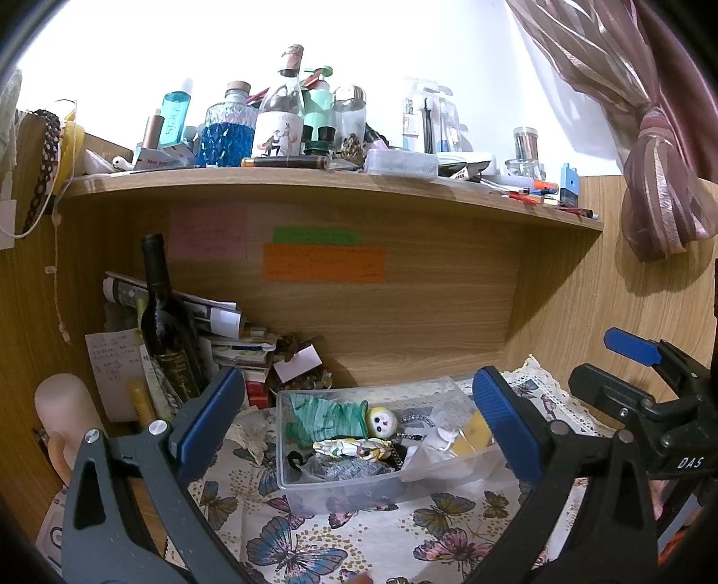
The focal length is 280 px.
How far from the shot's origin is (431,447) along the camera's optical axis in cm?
28.3

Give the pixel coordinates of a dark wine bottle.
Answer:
(166, 324)

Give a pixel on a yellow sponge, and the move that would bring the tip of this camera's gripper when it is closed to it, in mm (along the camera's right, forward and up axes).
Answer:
(471, 436), offset (131, 138, -134)

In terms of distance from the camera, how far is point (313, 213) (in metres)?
0.435

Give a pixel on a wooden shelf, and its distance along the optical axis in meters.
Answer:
[314,184], 0.224 meters

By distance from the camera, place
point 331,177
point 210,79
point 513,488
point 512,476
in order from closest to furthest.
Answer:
point 331,177 < point 513,488 < point 512,476 < point 210,79

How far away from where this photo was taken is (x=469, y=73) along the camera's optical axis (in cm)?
43.1

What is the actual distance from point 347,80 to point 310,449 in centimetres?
60.0

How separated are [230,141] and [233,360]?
27.4cm

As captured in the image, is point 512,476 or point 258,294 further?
point 258,294

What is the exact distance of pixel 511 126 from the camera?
0.475m

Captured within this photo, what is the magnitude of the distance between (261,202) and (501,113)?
21.49 inches

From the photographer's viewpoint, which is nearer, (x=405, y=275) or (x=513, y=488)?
(x=513, y=488)

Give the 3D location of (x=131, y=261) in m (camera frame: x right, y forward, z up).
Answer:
(-0.412, 0.370, 0.053)

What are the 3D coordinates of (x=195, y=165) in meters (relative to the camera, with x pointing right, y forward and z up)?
(-0.171, 0.230, 0.131)

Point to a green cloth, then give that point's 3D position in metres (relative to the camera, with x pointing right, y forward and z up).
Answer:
(326, 420), at (-0.042, 0.321, -0.165)

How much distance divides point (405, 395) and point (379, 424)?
0.082 m

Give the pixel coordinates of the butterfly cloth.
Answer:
[314, 544]

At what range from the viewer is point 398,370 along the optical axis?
21.21 inches

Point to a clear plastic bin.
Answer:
(431, 483)

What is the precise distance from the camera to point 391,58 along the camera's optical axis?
40.3cm

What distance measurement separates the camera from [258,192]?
11.00 inches

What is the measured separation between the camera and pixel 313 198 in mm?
335
